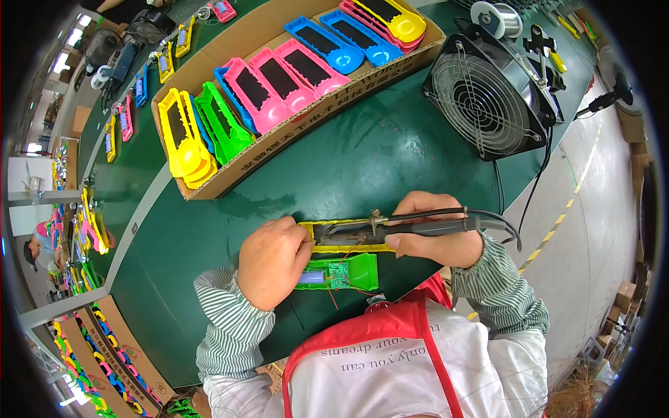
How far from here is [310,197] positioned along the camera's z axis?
301 mm

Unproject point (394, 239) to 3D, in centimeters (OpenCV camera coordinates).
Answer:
(6.2, 2.4, 20.7)

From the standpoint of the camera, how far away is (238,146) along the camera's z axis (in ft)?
0.856

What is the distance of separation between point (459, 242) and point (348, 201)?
0.519ft

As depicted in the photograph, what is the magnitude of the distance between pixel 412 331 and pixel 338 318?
138 mm

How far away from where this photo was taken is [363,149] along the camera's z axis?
0.290 metres

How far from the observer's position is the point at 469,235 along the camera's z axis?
0.607 ft

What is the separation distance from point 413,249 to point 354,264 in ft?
0.382

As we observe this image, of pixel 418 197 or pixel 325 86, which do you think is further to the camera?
pixel 325 86

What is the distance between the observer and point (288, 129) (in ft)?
0.769

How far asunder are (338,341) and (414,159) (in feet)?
0.863

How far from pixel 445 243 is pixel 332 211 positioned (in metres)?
0.160

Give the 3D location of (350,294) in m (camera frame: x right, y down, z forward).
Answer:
(0.028, 0.120, 0.305)

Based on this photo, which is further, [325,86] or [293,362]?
[325,86]

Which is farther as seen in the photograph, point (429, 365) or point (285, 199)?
point (285, 199)

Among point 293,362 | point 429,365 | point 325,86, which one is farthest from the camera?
point 325,86

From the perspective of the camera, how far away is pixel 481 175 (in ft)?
0.909

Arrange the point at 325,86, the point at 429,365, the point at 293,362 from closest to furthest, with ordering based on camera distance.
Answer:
1. the point at 429,365
2. the point at 293,362
3. the point at 325,86

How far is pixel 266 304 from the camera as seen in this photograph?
0.205 m

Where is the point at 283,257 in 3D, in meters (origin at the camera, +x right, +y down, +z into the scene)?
(-0.050, 0.044, 0.215)

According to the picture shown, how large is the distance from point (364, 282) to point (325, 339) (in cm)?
9.9

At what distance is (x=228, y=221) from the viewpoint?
31.7cm

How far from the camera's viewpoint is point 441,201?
189 millimetres
